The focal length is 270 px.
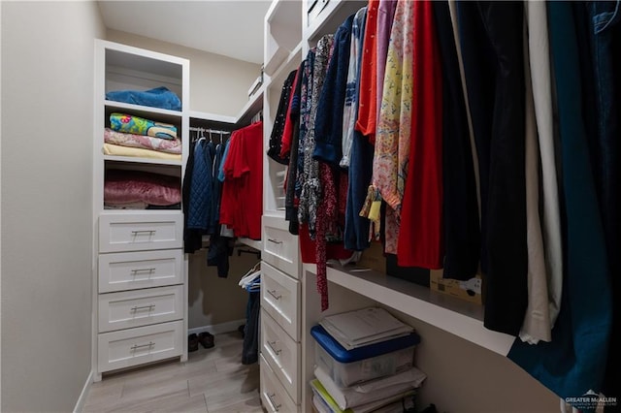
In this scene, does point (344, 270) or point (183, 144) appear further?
point (183, 144)

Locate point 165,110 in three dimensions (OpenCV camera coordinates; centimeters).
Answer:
(-103, -68, 190)

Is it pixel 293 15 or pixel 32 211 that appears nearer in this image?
pixel 32 211

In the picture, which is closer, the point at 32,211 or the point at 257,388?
the point at 32,211

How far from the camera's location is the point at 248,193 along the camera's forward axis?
1659mm

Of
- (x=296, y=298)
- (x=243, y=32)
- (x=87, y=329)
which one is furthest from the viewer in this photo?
(x=243, y=32)

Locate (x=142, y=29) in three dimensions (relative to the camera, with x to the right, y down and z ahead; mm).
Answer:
(-1321, -1390, 2104)

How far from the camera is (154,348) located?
181cm

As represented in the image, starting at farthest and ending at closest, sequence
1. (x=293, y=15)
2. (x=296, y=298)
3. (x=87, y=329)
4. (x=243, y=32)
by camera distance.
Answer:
(x=243, y=32) > (x=87, y=329) > (x=293, y=15) > (x=296, y=298)

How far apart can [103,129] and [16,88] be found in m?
1.02

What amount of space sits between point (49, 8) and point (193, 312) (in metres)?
2.14

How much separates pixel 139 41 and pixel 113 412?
2.59 meters

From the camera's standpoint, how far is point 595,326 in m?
0.31

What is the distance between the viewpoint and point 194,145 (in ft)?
6.44

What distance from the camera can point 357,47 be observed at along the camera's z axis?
694 mm

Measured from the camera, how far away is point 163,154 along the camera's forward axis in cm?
188

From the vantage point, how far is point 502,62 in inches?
14.3

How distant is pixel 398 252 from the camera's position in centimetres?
51

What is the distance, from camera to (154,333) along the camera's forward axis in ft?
5.96

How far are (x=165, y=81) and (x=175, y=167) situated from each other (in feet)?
2.39

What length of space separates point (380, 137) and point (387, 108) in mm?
57

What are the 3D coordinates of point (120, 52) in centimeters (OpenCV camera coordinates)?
(-127, -103, 180)

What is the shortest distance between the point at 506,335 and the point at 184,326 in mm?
2026
